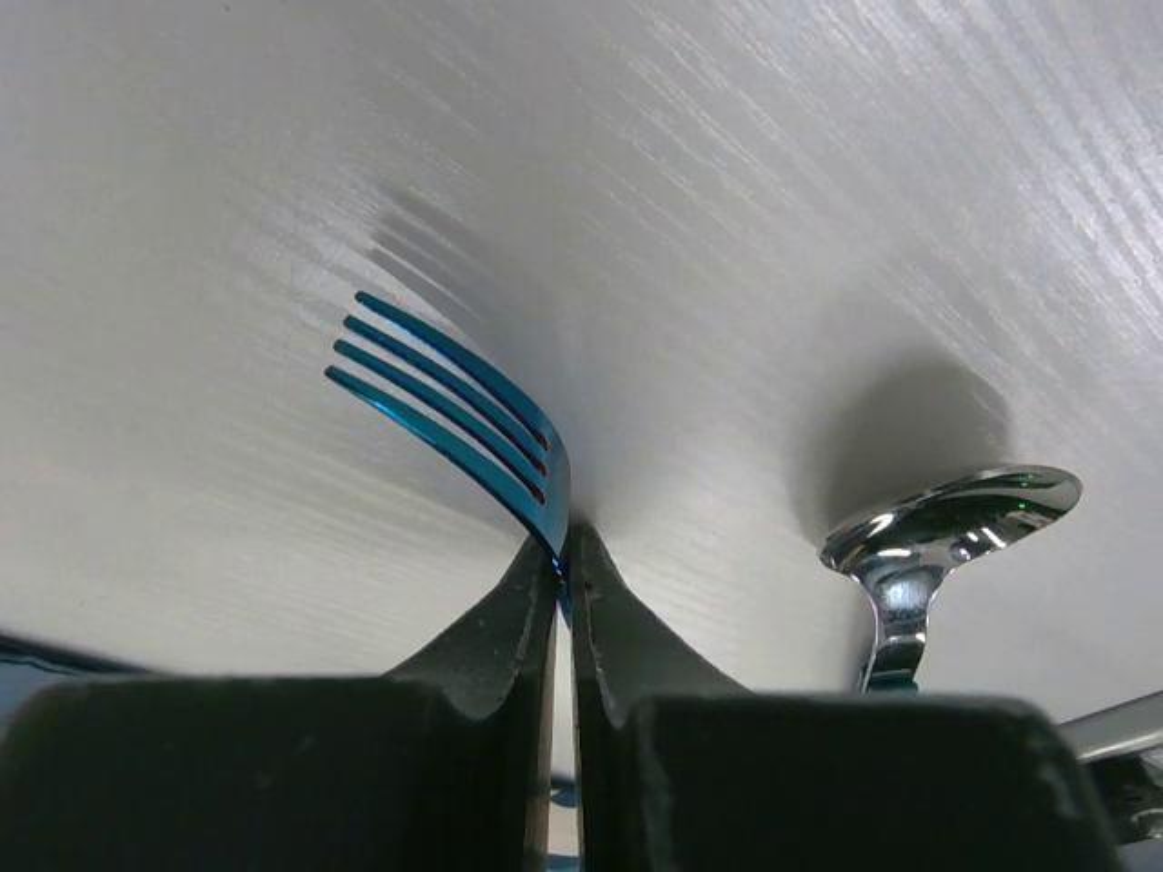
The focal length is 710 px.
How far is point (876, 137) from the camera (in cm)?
9.0
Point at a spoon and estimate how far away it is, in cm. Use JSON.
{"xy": [898, 549], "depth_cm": 13.8}
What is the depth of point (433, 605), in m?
0.165
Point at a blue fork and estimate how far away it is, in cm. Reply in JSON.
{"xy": [522, 471], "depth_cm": 11.8}
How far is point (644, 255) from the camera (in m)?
0.101
